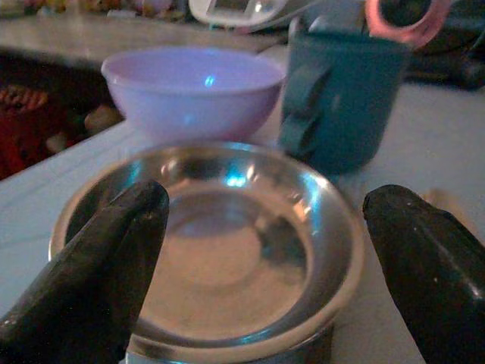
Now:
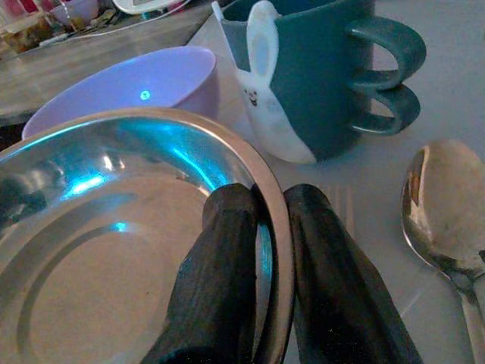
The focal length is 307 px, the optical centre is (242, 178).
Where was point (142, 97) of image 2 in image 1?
[209, 81]
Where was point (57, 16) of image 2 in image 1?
out of view
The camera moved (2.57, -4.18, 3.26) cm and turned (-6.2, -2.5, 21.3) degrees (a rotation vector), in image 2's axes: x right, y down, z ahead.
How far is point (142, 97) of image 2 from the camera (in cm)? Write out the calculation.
In image 1: (209, 81)
Lens distortion: small
With the camera's turn undone = (209, 81) rotated by (6.2, 2.5, -21.3) degrees = (181, 62)
Disparity in x = 181 − 142 = 39 px
Pixels from centre = 181 − 242 = -61 px
Depth = (focal length × move right − pixels from centre × move ahead) / disparity = (307 × 2.57 − (-61) × 3.26) / 39 = (788.99 − (-198.86)) / 39 = 987.85 / 39 = 25.3 cm
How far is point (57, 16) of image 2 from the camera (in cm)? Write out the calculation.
In image 1: out of view, so can't triangulate
Depth by eye ≈ 84.2 cm
